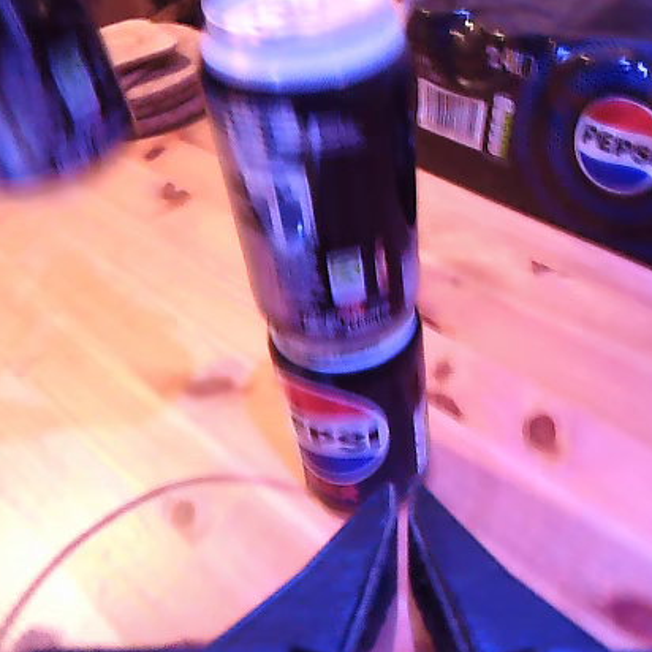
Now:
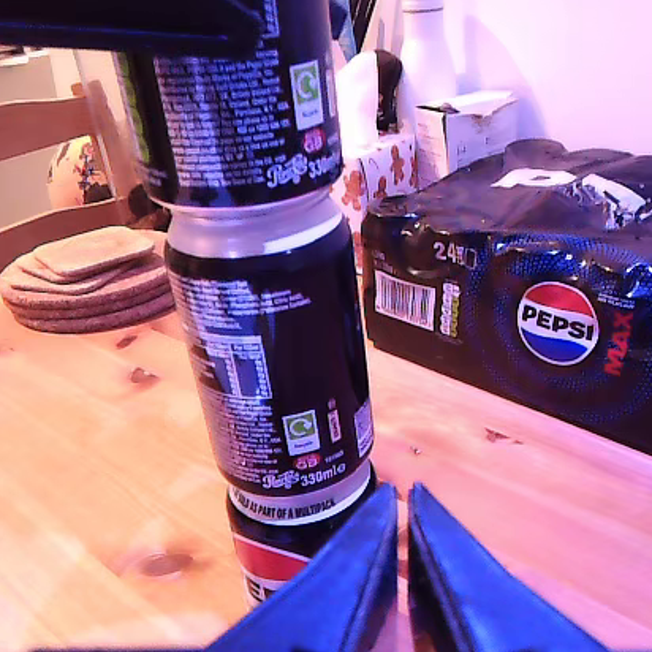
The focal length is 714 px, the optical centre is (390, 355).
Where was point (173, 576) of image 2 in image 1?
[216, 399]
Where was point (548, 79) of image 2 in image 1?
out of view
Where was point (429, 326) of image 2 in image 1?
[477, 146]
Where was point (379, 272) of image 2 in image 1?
[423, 81]
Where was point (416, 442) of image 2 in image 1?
[457, 272]
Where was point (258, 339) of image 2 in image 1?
[304, 179]
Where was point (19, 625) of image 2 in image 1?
[71, 440]
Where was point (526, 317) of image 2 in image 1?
[585, 138]
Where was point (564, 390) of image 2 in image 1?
[619, 221]
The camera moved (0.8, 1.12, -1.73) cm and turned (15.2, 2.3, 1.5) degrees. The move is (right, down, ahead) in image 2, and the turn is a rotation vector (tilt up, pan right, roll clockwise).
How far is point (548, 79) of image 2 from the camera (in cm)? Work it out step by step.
Match in image 1: out of view, so can't triangulate
Depth ~ 71.1 cm
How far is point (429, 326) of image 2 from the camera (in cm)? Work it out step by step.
Match in image 1: (477, 146)
Lens distortion: small
With the camera's turn undone = (477, 146) rotated by (-15.2, -2.3, -1.5) degrees = (442, 340)
Disparity in y = 340 - 326 = 14 px
Pixels from centre = 340 - 355 = -15 px
Depth = (focal length * move down - pixels from centre * move ahead) / disparity = (714 * 1.12 - (-15) * (-1.73)) / 14 = (799.68 - 25.95) / 14 = 773.73 / 14 = 55.3 cm
